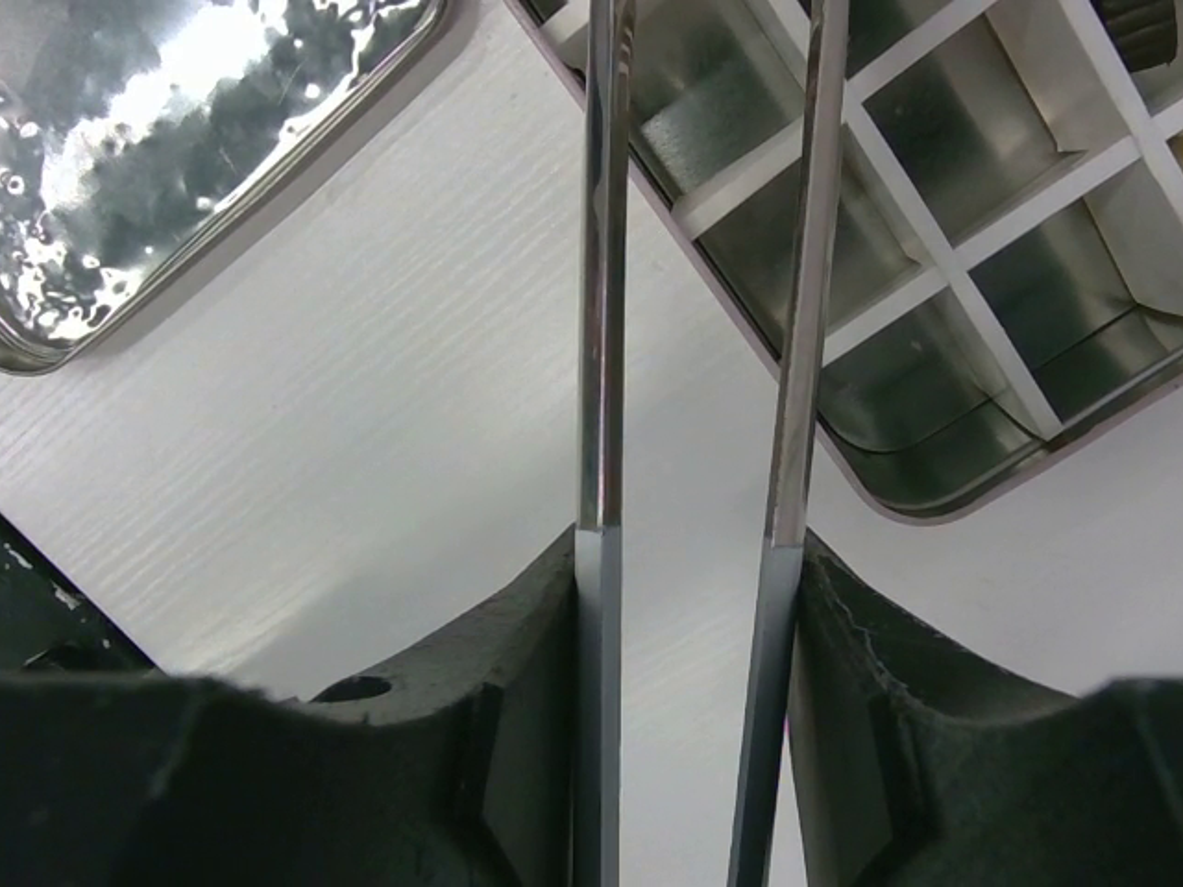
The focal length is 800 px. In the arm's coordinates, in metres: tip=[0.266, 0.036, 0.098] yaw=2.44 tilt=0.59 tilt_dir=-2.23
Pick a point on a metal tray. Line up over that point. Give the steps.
Metal tray: at (126, 115)
Going straight down, the gripper lands at: (700, 413)
Offset right in the image ≈ -0.157 m
Offset up in the image ≈ 0.083 m
Image right, in the arm's axes = (cos(yaw), sin(yaw)) = (cos(2.44), sin(2.44)) = (-0.764, 0.645)
Image up, in the arm's axes = (-sin(yaw), cos(yaw)) = (-0.645, -0.764)
Move = offset right × image right + offset up × image up = -0.157 × (-0.764, 0.645) + 0.083 × (-0.645, -0.764) = (0.066, -0.165) m
Goal = tip + move = (0.266, 0.036) + (0.066, -0.165) = (0.332, -0.129) m
Length of the move = √(0.066² + (-0.165)²) = 0.178 m
Lined up before the move (within 0.02 m)? 0.178 ≥ 0.02, so no
